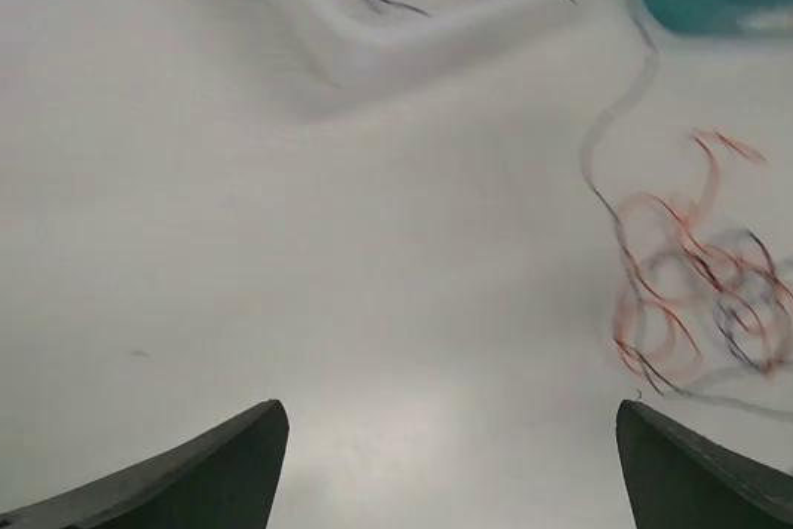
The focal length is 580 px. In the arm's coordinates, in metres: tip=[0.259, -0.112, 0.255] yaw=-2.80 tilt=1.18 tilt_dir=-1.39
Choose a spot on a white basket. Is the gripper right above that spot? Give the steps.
White basket: pixel (367, 49)
Going straight down, the gripper lands at: (316, 469)
Error right in the image ≈ 0.001 m
Error up in the image ≈ 0.239 m
Image right, in the arm's axes = (cos(yaw), sin(yaw)) = (cos(-2.80), sin(-2.80)) = (-0.942, -0.335)
Image up, in the arm's axes = (-sin(yaw), cos(yaw)) = (0.335, -0.942)
Move = error right · image right + error up · image up = 0.001 · (-0.942, -0.335) + 0.239 · (0.335, -0.942) = (0.079, -0.225) m
New position = tip + move = (0.259, -0.112) + (0.079, -0.225) = (0.338, -0.337) m
Distance to move = √(0.079² + (-0.225)²) = 0.238 m
Lined up (within 0.02 m)? 0.238 ≥ 0.02, so no
